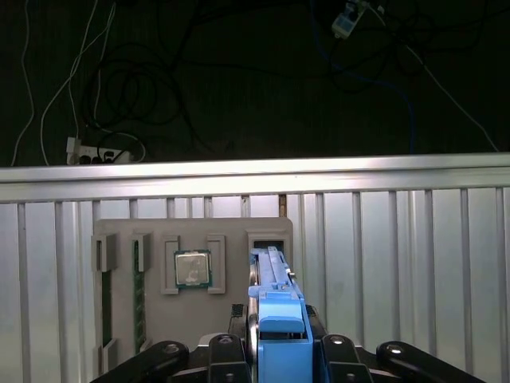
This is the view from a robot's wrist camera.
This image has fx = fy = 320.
Question: Which way should a wrist camera swing, right or left, to re-center its view from the processor chip at <192, 269> to the disk?
[A] left [B] right
Answer: B

Question: From the camera's view, can you rule out the processor chip at <192, 269> being to the right of the disk?
[A] yes [B] no
Answer: A

Question: If a portrait-mode effect kept the foreground crisp and blurred the background, which of the processor chip at <192, 269> or the disk would end up sharper?
[A] the processor chip [B] the disk
Answer: B

